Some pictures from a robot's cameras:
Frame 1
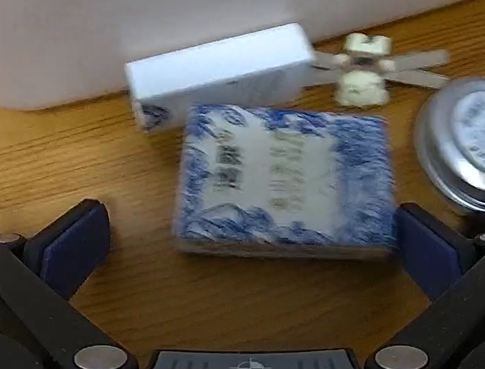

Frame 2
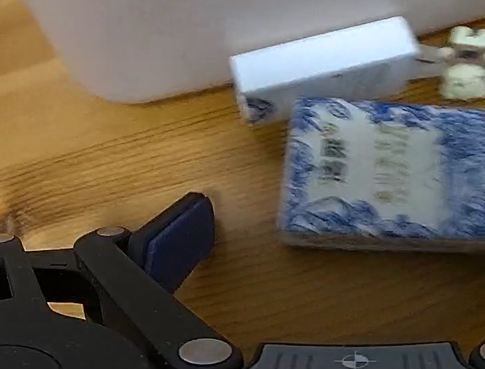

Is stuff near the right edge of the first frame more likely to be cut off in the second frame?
Yes.
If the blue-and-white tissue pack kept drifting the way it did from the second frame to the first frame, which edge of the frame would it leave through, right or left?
Left.
